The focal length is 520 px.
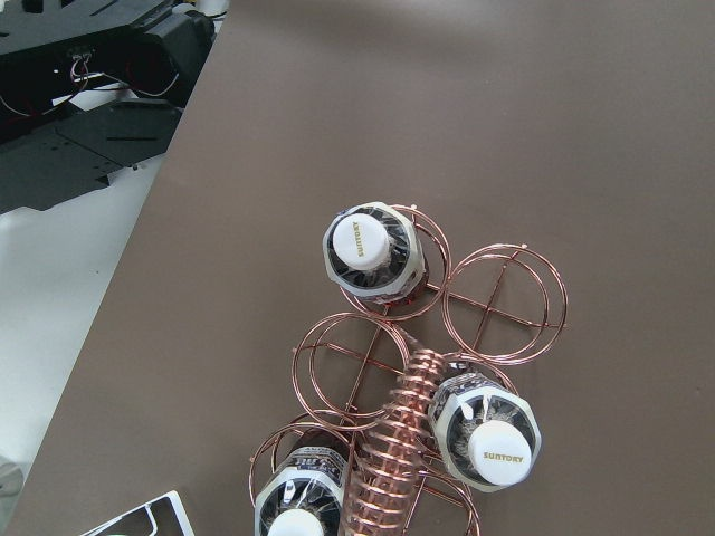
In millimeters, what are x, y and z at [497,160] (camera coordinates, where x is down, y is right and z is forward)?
(-107, 134, 501)

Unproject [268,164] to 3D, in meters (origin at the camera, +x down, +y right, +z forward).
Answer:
(-0.109, -0.092, 0.534)

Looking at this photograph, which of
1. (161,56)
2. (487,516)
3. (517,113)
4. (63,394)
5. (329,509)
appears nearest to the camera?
(329,509)

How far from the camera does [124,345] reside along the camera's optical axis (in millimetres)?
535

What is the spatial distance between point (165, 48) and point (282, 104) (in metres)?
0.132

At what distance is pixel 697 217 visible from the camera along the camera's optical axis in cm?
46.9

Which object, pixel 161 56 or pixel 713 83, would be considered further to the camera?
pixel 161 56

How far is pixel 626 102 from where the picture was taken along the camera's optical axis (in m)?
0.490

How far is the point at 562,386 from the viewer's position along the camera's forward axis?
469 mm

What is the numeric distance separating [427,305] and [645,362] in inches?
7.81

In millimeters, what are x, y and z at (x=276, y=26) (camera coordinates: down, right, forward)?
(-259, -87, 550)

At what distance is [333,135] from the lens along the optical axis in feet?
1.732

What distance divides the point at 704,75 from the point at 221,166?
475 mm

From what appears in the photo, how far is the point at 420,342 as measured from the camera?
49.2 cm

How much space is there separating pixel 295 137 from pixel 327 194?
0.229ft

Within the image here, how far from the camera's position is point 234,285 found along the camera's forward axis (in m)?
0.525

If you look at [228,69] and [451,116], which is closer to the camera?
[451,116]

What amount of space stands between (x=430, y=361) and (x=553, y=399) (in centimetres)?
33.6

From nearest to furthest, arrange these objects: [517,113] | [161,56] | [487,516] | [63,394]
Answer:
1. [487,516]
2. [517,113]
3. [63,394]
4. [161,56]

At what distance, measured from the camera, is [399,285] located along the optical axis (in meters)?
0.328

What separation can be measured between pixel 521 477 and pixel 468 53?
410 mm

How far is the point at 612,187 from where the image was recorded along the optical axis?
19.02 inches

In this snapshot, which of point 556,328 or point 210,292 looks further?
point 210,292
